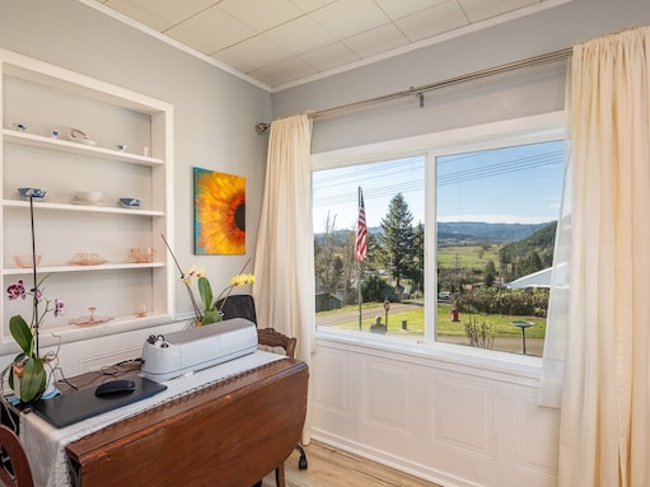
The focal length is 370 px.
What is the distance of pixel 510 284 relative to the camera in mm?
2282

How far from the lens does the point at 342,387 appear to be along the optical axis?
2.65 meters

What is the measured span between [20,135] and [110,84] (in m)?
0.55

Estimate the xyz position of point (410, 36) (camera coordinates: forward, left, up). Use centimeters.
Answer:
(235, -51, 126)

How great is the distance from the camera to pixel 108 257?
212 cm

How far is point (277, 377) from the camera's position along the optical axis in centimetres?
174

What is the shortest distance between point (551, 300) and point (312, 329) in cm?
148

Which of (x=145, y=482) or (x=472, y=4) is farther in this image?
(x=472, y=4)

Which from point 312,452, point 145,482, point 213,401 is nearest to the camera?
point 145,482

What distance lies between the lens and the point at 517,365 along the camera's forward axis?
211 centimetres

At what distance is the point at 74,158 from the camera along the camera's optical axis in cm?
199

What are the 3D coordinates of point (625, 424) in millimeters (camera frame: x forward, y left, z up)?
(1713, -1325, -803)

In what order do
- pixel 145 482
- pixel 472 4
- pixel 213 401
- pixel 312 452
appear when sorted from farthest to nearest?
pixel 312 452 > pixel 472 4 > pixel 213 401 > pixel 145 482

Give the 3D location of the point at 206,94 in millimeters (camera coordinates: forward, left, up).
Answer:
(2559, 820, 1023)

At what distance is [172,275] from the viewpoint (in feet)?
7.48

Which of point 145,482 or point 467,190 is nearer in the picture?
point 145,482

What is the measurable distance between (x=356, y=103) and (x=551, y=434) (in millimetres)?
2218

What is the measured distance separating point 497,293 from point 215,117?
2.20 meters

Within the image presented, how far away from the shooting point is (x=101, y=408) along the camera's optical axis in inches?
50.6

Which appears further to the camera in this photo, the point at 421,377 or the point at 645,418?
the point at 421,377

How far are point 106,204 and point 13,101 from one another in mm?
637

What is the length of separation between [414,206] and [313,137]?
922mm

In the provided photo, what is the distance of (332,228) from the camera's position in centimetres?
295
